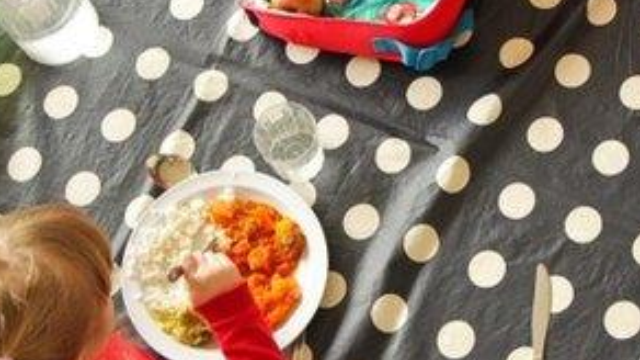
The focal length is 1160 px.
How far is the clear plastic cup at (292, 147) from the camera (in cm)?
163.3
